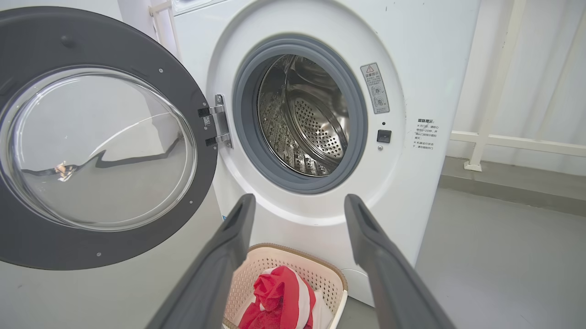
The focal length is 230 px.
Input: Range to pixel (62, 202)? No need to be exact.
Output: 400 millimeters
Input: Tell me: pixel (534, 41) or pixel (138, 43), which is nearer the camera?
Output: pixel (138, 43)
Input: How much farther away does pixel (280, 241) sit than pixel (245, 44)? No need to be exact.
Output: 194 millimeters
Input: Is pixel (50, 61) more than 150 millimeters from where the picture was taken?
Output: yep
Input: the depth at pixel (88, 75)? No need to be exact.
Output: 383 millimeters
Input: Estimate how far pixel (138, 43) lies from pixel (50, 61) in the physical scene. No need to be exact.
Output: 143 millimeters
